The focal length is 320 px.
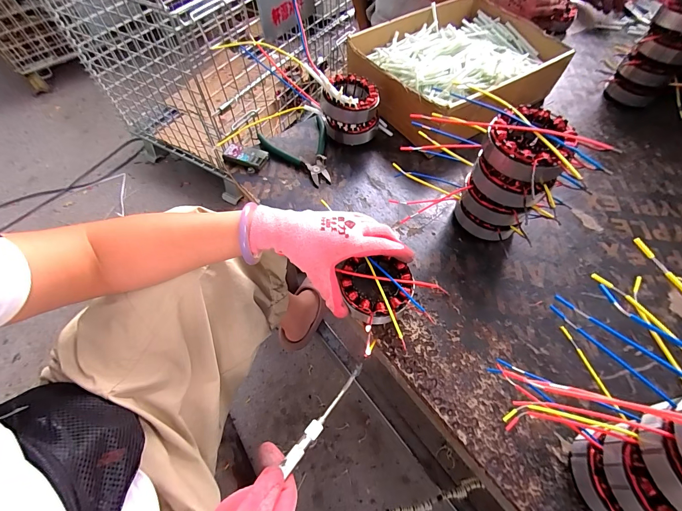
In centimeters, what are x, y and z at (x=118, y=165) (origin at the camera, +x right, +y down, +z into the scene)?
(-92.6, -37.5, 133.8)

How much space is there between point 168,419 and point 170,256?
206 mm

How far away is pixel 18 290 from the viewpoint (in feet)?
0.858

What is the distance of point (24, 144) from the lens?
1.448 meters

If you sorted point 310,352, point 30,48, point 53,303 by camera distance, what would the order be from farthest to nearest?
point 30,48, point 310,352, point 53,303

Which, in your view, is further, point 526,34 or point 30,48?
point 30,48

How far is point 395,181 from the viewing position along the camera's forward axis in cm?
49.3

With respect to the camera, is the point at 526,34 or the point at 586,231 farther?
the point at 526,34

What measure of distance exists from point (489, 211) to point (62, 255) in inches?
17.81

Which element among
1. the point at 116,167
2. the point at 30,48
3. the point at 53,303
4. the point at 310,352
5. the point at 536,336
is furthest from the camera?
the point at 30,48

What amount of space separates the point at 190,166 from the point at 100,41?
468mm

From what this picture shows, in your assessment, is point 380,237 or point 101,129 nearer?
point 380,237

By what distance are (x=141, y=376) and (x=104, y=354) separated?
49mm

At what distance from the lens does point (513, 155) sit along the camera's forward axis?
0.318 m

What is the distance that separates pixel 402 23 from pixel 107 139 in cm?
146.3

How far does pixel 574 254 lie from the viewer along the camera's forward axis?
433 mm

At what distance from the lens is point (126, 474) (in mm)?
314

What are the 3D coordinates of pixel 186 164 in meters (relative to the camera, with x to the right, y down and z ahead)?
(-0.640, -0.375, 1.327)

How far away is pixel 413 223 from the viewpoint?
1.492 ft

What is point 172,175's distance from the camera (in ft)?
4.349

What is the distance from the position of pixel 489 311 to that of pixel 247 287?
32.4cm

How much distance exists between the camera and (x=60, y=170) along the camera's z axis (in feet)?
4.365

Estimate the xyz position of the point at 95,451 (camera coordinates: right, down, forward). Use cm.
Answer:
(-22.9, 18.3, 30.0)
